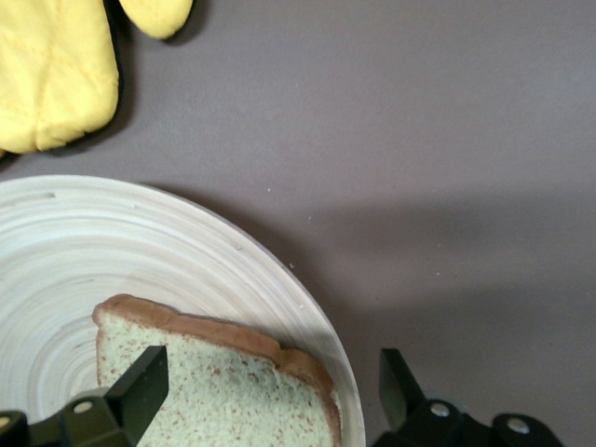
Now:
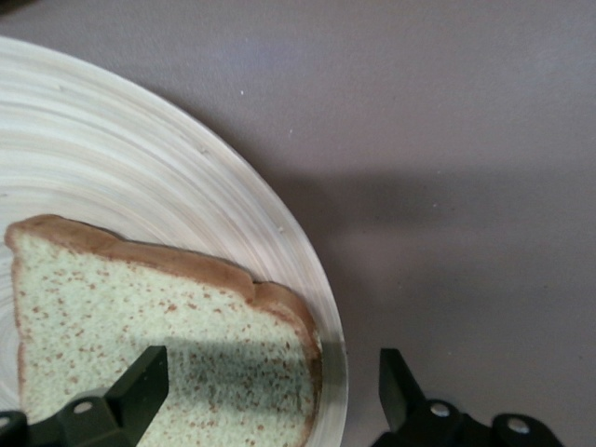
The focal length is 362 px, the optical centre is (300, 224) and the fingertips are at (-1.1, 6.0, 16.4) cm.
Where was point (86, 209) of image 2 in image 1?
[150, 290]
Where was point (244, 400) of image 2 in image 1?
out of view
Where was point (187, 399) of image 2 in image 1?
[230, 446]
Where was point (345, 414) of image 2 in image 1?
out of view
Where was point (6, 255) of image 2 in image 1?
[90, 326]
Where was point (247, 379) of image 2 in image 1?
[278, 431]
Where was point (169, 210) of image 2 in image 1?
[213, 290]
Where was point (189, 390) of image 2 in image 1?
[232, 440]
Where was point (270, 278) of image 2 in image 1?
[295, 345]
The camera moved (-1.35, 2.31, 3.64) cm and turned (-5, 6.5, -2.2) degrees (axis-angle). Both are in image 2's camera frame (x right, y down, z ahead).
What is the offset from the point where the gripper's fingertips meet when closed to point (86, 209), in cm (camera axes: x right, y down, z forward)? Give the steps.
Same point in image 1: (150, 290)
Lens distortion: small
Without the rotation = (150, 290) rotated by (5, -6.5, 2.2) degrees = (99, 254)
Parallax in y = 254 - 209 = 45 px
Pixels from centre = 254 - 224 = 30 px
Depth = (focal length * move down - pixels from centre * move ahead) / parallax = (362 * 2.31 - 30 * 3.64) / 45 = (836.22 - 109.2) / 45 = 727.02 / 45 = 16.2 cm
Right of the camera = (x - centre x) * depth / focal length = (86 - 300) * 16.2 / 362 = -9.6 cm
Down from the camera = (y - centre y) * depth / focal length = (209 - 224) * 16.2 / 362 = -0.7 cm
From the fingertips = (right, down, depth) - fingertips = (-9.6, -0.7, 16.2) - (-1.1, 6.0, 16.4) = (-8.5, -6.7, -0.2) cm
Between the fingers? no
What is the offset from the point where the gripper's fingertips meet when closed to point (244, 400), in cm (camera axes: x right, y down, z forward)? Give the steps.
Same point in image 1: out of view, so can't triangulate
Estimated depth ~ 15.6 cm
Right of the camera = (x - centre x) * depth / focal length = (244 - 300) * 15.6 / 362 = -2.4 cm
Down from the camera = (y - centre y) * depth / focal length = (400 - 224) * 15.6 / 362 = 7.6 cm
From the fingertips = (right, down, depth) - fingertips = (-2.4, 7.6, 15.6) - (-1.1, 6.0, 16.4) = (-1.3, 1.6, -0.8) cm
Between the fingers? maybe
